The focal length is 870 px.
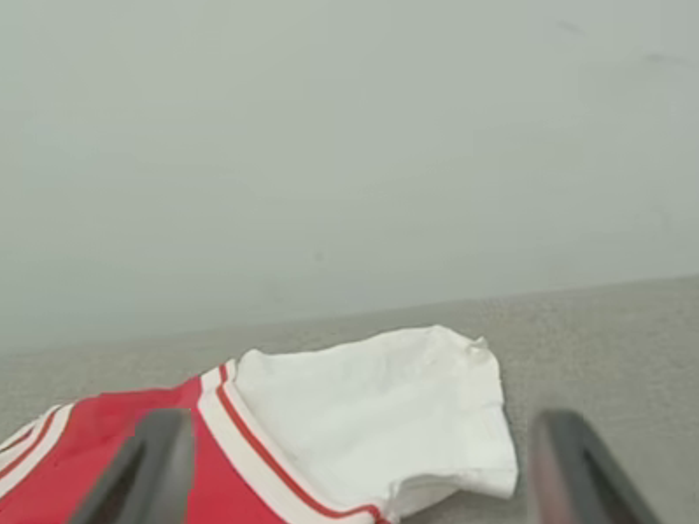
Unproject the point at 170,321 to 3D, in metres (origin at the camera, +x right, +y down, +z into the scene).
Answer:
(-0.134, 0.045, 0.645)

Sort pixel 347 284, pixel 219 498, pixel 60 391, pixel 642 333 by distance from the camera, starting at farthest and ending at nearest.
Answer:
1. pixel 347 284
2. pixel 60 391
3. pixel 642 333
4. pixel 219 498

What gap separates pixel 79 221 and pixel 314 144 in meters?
0.179

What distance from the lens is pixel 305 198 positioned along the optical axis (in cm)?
59.7

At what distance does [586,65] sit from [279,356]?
0.970 ft

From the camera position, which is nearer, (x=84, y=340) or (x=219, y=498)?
(x=219, y=498)

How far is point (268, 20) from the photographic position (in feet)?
1.809

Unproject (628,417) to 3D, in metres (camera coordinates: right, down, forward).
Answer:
(0.107, 0.059, 0.322)

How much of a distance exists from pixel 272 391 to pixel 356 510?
0.297 ft

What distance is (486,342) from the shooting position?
0.368 meters

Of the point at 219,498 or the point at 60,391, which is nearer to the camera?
the point at 219,498

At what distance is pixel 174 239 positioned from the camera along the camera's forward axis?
0.617 meters

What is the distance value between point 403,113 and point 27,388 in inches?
11.37

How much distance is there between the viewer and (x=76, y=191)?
0.607 m

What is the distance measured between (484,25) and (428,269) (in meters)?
0.165

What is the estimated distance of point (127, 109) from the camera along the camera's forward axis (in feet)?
1.908

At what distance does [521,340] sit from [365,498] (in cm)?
14.2

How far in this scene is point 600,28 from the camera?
1.769 feet

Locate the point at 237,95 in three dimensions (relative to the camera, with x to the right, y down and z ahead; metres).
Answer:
(-0.072, -0.106, 0.572)

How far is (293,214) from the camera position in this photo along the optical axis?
604mm

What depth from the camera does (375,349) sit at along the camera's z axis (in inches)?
14.72

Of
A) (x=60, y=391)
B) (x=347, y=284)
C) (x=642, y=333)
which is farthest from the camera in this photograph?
(x=347, y=284)
